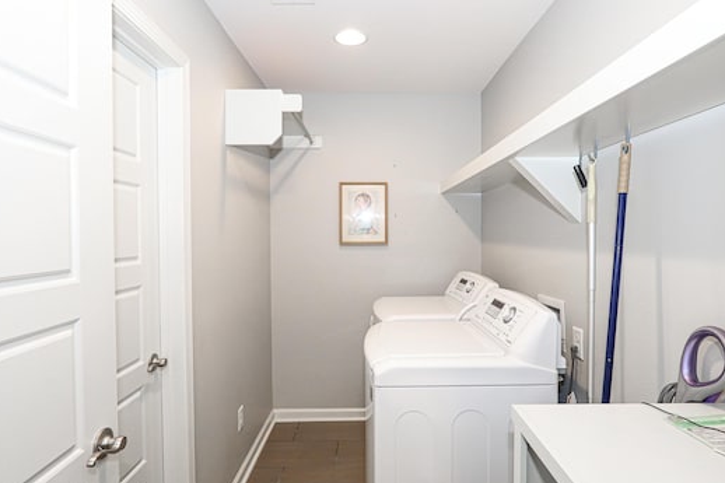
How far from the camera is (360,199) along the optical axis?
3009 millimetres

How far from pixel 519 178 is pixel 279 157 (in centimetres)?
172

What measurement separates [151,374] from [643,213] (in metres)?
1.83

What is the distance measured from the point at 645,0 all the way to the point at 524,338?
1158mm

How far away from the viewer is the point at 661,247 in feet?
3.82

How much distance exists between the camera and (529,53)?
2029mm

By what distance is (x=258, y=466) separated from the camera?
251cm

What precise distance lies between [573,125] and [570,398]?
111 cm

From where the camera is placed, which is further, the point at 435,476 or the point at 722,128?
the point at 435,476

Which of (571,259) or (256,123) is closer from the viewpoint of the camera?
(571,259)

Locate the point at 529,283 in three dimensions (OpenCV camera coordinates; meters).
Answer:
(0.90, 0.22, 2.14)

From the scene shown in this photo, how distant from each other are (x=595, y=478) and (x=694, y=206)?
76 cm

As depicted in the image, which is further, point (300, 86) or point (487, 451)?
point (300, 86)

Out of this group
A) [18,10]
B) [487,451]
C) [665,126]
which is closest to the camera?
[18,10]

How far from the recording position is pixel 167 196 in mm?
1602

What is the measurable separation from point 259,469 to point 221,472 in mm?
480

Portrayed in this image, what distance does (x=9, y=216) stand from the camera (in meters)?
0.75

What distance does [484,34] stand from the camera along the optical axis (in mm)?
2051

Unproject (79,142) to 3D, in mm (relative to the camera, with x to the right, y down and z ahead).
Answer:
(-630, -223, 901)

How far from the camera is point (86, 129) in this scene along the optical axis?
92 cm

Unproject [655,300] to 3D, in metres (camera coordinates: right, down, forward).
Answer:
(0.89, 0.18, 1.20)

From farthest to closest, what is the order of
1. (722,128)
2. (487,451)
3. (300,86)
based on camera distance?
(300,86) → (487,451) → (722,128)

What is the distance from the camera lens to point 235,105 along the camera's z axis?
2.07 m
